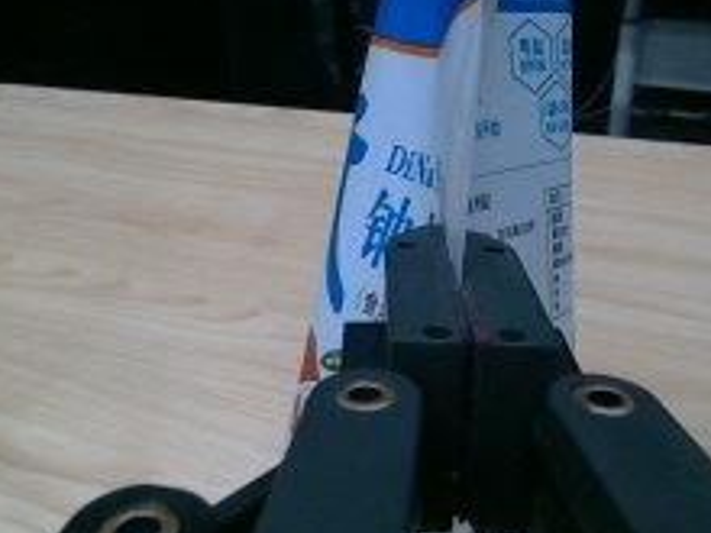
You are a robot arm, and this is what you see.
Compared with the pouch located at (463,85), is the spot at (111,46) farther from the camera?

Yes

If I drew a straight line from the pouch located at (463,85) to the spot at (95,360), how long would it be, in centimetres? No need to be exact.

My estimate is 26 centimetres.

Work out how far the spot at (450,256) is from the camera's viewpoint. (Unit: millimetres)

105 millimetres or so.

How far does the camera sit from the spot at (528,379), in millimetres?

That's 78 millimetres.

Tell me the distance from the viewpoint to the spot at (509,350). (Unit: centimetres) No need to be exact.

It's 8 centimetres away.

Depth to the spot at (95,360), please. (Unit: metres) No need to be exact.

0.32 metres, roughly.

